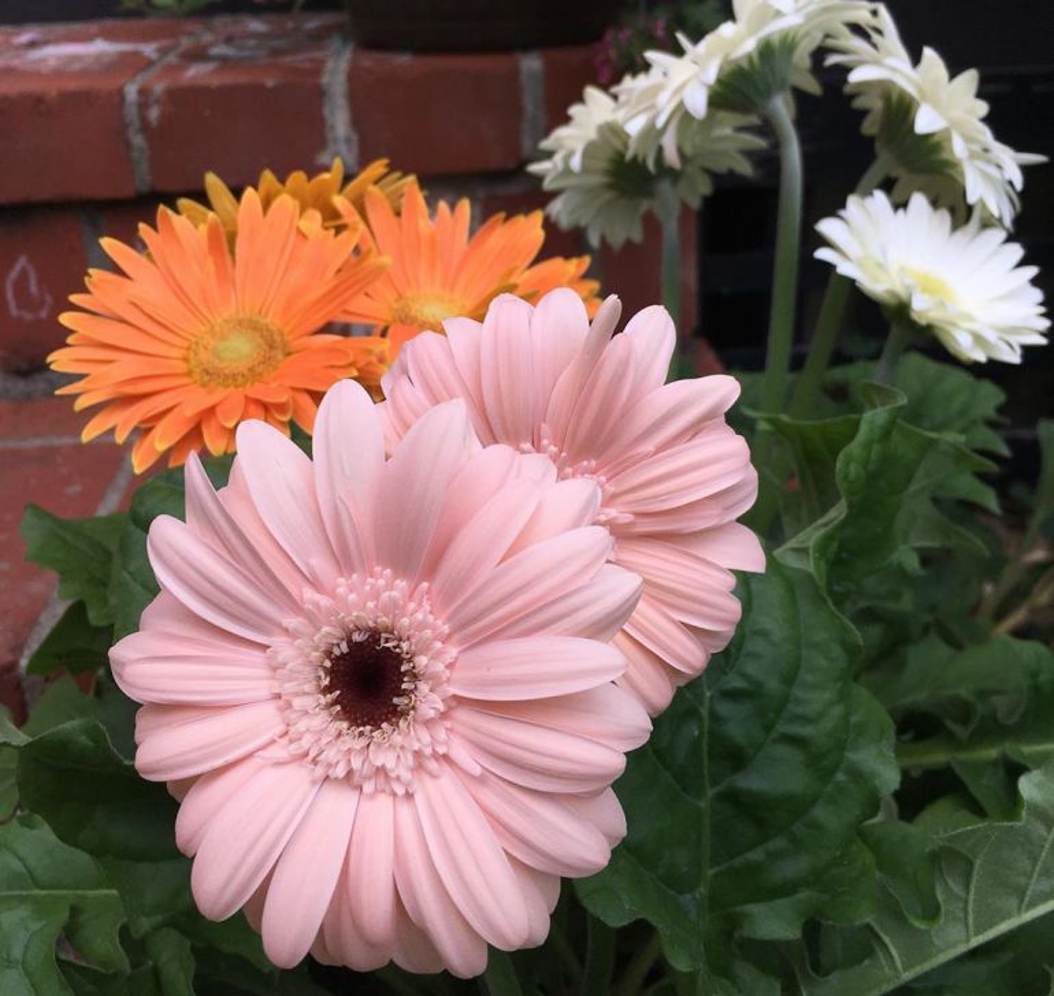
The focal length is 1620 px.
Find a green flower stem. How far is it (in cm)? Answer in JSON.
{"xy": [779, 298], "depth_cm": 50.3}
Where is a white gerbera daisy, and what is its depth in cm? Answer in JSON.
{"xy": [939, 274], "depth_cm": 48.5}
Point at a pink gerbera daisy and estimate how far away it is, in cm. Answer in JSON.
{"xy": [386, 690], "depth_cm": 33.1}
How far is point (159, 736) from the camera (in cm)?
32.0
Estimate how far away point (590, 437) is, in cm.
35.3
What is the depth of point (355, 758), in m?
0.33
